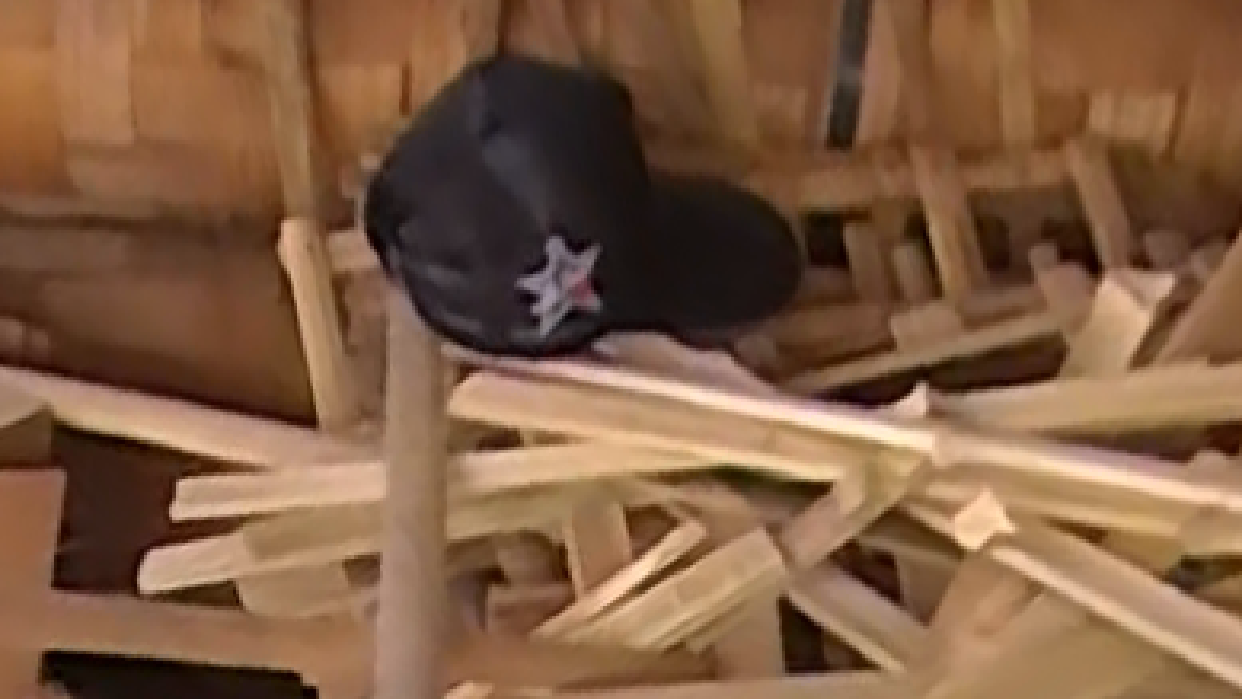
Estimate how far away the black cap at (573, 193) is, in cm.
119.5
